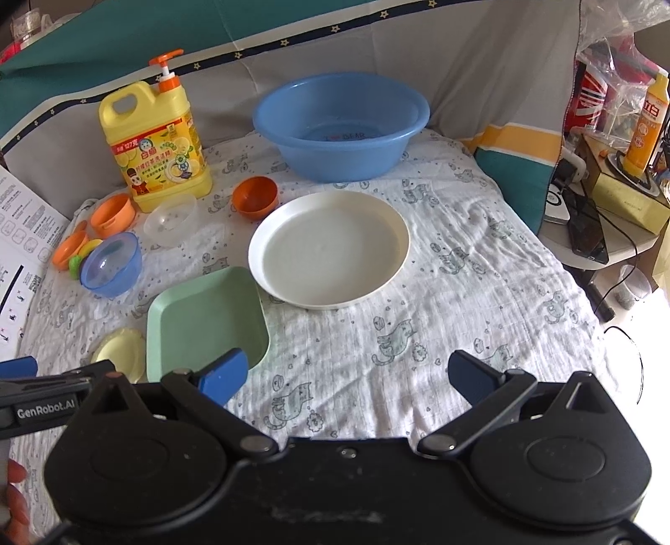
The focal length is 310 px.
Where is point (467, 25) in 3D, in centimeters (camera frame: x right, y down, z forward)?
(21.9, -45.5, 39.3)

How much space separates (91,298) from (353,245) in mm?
398

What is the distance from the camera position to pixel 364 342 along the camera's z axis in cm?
29.2

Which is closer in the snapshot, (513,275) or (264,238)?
(513,275)

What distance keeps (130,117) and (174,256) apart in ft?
0.76

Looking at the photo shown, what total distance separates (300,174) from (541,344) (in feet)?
1.33

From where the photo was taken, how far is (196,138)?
0.42 meters

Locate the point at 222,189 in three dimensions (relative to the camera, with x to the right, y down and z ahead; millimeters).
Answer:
(-203, -144, 470)

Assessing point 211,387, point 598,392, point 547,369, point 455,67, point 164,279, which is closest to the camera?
point 598,392

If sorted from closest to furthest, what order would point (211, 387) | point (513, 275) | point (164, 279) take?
point (211, 387), point (513, 275), point (164, 279)

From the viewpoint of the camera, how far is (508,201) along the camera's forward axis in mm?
476

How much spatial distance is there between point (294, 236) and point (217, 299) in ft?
0.42

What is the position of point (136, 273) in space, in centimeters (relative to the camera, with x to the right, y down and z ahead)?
(-28.3, -0.4, 35.0)

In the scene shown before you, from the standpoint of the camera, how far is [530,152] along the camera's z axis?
42.5cm

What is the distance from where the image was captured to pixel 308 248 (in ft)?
1.24

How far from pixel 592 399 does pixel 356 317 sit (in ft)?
0.83

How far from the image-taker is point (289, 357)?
0.29m

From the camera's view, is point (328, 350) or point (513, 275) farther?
point (513, 275)

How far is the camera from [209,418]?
63 millimetres

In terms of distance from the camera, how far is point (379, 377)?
0.875 ft

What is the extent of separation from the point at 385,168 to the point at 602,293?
786 mm

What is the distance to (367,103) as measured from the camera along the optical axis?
52.1 centimetres

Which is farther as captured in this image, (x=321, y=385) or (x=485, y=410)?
(x=321, y=385)
